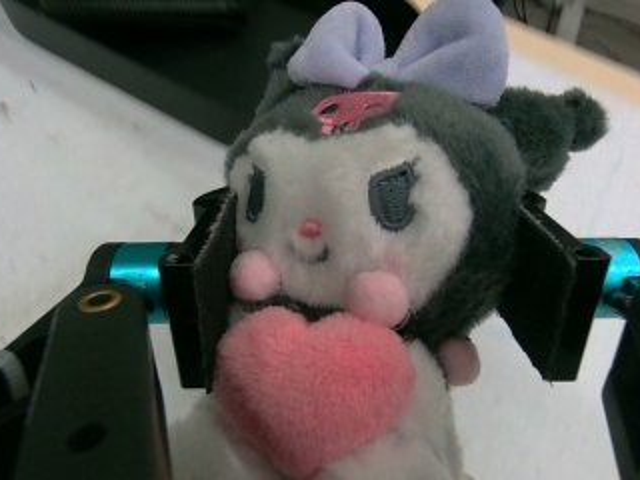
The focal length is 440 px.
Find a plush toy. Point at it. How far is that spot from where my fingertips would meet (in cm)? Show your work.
Where the fingertips would meet: pixel (363, 264), depth ≈ 11.2 cm
Plush toy: pixel (391, 155), depth ≈ 8.8 cm
Ahead = object depth - fingertip depth = 8.8 - 11.2 = -2.4 cm
Right of the fingertips ≈ 0.4 cm
Down from the fingertips ≈ -2.4 cm
Straight-line distance = sqrt(ahead^2 + right^2 + down^2) = sqrt((-2.4)^2 + 0.4^2 + (-2.4)^2) = 3.4 cm
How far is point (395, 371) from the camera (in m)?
0.079
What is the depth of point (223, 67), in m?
0.266
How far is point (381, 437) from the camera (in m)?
0.076
